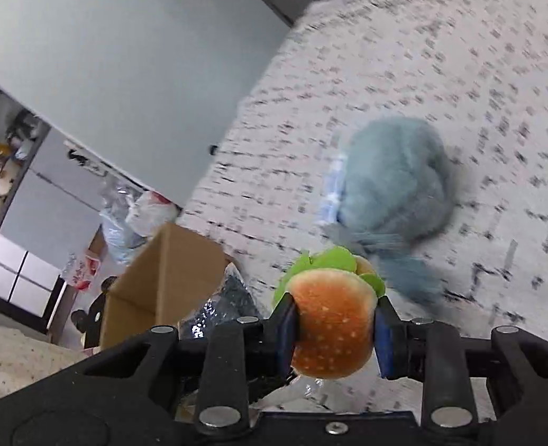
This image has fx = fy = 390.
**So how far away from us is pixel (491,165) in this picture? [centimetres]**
24.5

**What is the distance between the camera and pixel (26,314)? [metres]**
2.737

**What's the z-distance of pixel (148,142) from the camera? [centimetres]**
144.6

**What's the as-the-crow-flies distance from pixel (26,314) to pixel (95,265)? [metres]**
1.095

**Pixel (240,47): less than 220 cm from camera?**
yes

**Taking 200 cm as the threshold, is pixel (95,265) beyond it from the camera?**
yes

